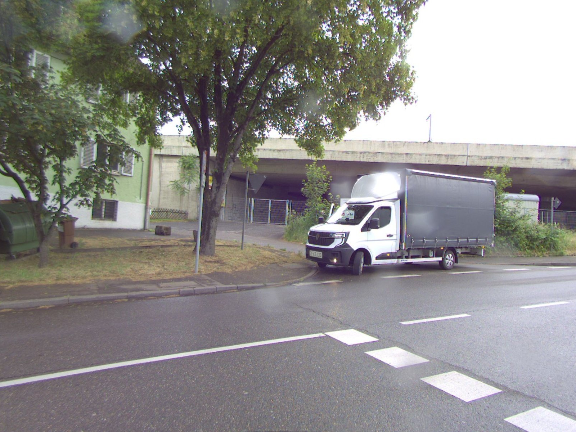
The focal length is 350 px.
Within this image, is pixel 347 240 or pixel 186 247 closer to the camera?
pixel 347 240

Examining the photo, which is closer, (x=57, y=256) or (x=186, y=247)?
(x=57, y=256)

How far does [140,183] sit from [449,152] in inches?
937

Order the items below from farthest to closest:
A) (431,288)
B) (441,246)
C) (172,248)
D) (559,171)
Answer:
(559,171) > (441,246) > (172,248) > (431,288)

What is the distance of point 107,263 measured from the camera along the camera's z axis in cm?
925

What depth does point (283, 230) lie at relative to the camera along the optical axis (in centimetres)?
2289

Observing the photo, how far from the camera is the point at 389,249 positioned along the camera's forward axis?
37.3 ft

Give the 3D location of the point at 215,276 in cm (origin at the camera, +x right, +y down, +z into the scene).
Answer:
(-181, 144, 867)

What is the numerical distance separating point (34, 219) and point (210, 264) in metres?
4.49

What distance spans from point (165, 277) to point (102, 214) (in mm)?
10046

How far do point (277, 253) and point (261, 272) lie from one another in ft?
9.54

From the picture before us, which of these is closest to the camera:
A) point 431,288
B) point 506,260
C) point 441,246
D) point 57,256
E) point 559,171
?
point 431,288

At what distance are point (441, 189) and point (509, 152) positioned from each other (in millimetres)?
20746

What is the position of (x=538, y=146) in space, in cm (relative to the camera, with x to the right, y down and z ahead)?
(1969, -525, 2853)

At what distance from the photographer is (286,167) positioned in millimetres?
33358

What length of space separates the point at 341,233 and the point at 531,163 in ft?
84.3

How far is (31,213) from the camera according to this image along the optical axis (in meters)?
8.53

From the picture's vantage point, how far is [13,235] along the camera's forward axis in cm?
863

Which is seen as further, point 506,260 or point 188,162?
point 188,162

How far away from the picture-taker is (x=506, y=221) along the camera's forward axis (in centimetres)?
1833

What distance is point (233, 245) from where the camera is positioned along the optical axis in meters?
13.3

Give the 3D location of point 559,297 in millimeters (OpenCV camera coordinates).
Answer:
(5674, 1642, 7569)

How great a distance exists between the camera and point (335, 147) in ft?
99.2
